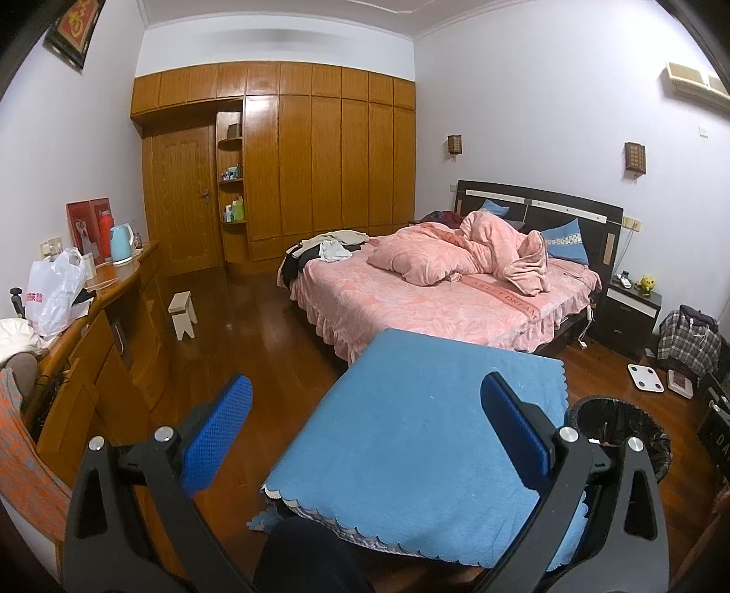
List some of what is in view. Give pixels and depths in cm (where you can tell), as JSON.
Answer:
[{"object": "small stool", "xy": [183, 314], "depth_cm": 171.1}, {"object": "bin", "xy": [621, 434]}, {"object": "wooden dresser", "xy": [101, 328]}, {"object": "blue cloth", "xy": [411, 434], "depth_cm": 52.8}]

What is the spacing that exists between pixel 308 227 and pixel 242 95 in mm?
1843

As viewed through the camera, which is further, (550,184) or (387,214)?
(387,214)

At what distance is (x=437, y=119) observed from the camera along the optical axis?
309.2cm

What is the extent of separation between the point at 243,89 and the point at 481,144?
275.8 cm

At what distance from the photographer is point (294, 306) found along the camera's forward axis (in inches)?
91.00

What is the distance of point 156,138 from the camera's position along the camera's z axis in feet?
7.70

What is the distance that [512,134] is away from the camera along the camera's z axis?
2268mm

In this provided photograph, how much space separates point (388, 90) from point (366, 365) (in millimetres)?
3812

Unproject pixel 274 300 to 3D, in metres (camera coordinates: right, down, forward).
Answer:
(-0.825, 0.008, 2.430)

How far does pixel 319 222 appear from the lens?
3339 mm

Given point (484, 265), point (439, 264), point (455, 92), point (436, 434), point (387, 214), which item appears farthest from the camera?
point (387, 214)

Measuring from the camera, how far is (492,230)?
154.4 centimetres

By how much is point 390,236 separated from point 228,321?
1.41 m

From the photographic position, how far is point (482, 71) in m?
2.25

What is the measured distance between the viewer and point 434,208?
11.804ft

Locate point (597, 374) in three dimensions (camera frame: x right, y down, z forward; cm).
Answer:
(149.3, 48.8, 130.8)

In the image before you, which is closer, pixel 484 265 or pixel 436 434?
pixel 436 434
